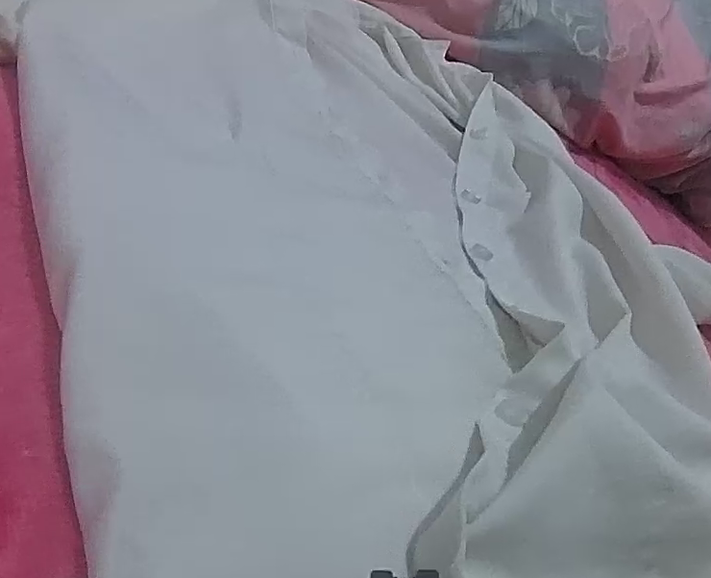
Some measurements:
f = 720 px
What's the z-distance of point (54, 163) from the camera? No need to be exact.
20cm.
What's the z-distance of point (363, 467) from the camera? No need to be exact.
19cm.
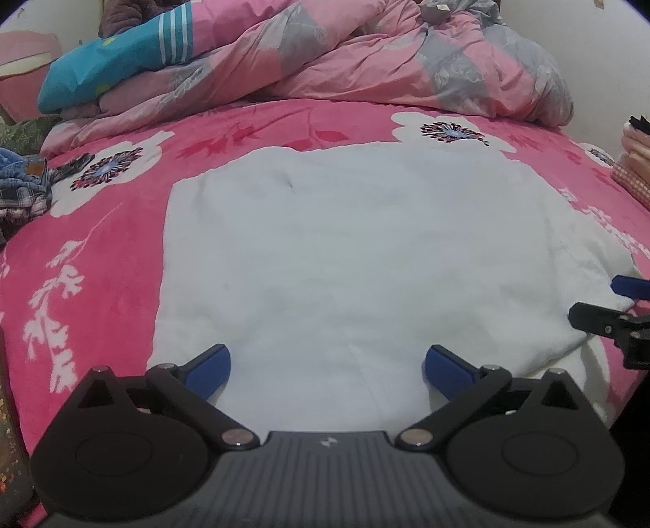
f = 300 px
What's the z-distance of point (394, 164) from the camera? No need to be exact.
28cm.
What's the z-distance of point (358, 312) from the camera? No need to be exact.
17cm.
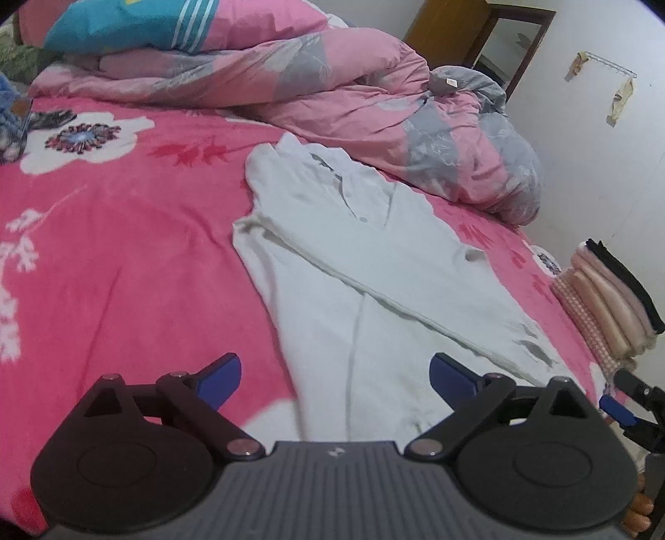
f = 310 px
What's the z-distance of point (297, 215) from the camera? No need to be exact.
37cm.
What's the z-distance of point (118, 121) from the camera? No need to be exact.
39cm.
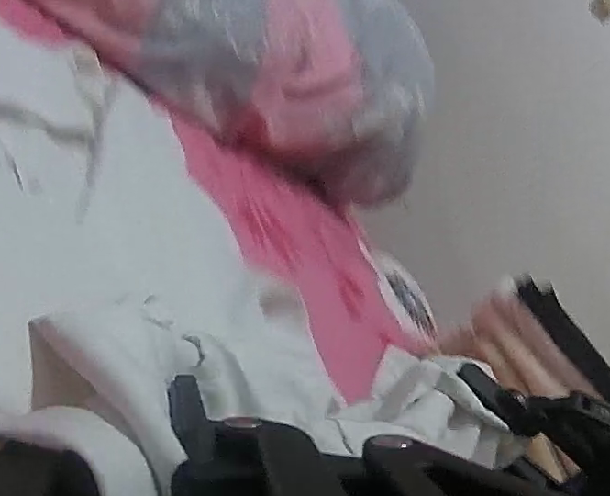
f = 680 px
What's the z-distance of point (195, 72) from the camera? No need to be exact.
65cm.
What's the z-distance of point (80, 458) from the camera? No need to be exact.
9cm.
